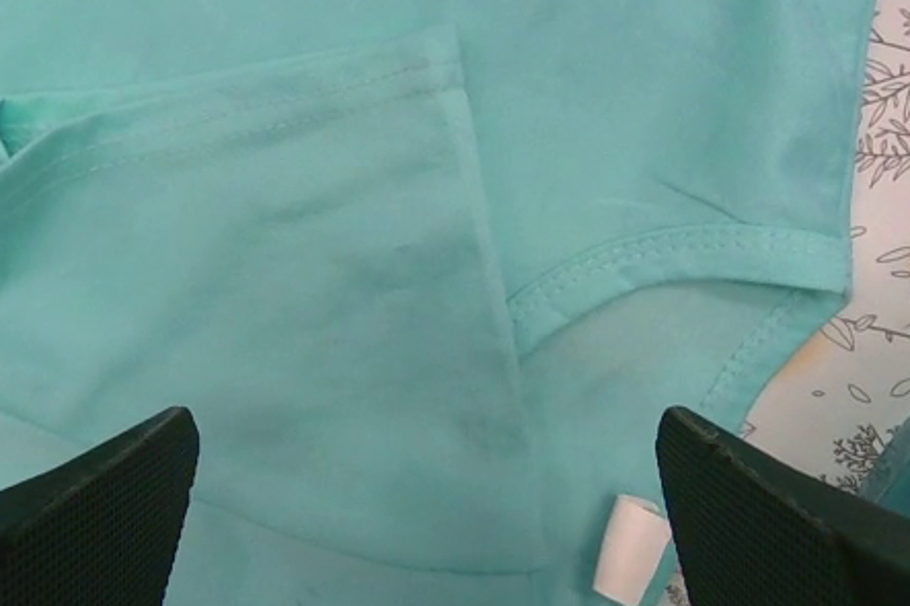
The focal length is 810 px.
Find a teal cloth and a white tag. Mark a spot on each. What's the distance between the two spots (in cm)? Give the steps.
Teal cloth: pixel (520, 210), depth ≈ 21.5 cm
White tag: pixel (639, 535), depth ≈ 21.3 cm
Difference in the image plane ≈ 9.2 cm
Depth difference = 21.5 - 21.3 = 0.2 cm
Distance = √(difference in the image plane² + depth difference²) = √(9.2² + 0.2²) = 9.2 cm
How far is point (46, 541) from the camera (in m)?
0.092
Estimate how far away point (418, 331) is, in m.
0.218
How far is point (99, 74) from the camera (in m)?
0.212
